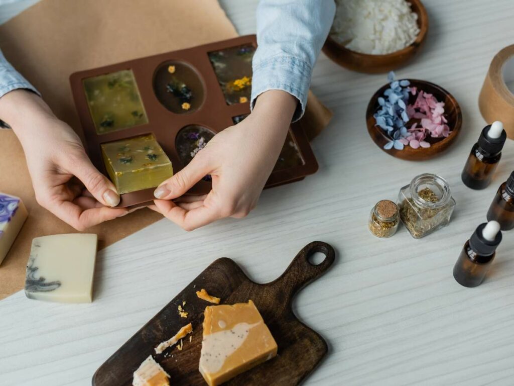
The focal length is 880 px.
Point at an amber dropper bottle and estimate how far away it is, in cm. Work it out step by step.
Location: (485, 156)
Edges: (471, 188), (499, 121)
Size in the image = √((499 - 471)² + (188 - 121)²) = 73 px
Real size ≈ 7.3 cm
Distance = focal length · real size / size in the image = 880 · 7.3 / 73 = 88.0 cm
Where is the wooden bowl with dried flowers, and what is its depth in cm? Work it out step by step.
Location: (413, 118)
Edges: (366, 113), (462, 124)
Size in the image = √((462 - 366)² + (124 - 113)²) = 97 px
Real size ≈ 10.3 cm
Distance = focal length · real size / size in the image = 880 · 10.3 / 97 = 93.4 cm
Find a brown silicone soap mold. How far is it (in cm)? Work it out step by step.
Location: (185, 119)
Edges: (72, 90), (306, 137)
Size in the image = √((306 - 72)² + (137 - 90)²) = 239 px
Real size ≈ 25.5 cm
Distance = focal length · real size / size in the image = 880 · 25.5 / 239 = 93.9 cm
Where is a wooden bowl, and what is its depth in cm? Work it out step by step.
Location: (433, 142)
Edges: (368, 130), (462, 116)
Size in the image = √((462 - 368)² + (130 - 116)²) = 95 px
Real size ≈ 10.1 cm
Distance = focal length · real size / size in the image = 880 · 10.1 / 95 = 93.6 cm
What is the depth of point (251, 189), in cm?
86.2
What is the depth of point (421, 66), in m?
1.00
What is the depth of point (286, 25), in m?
0.92
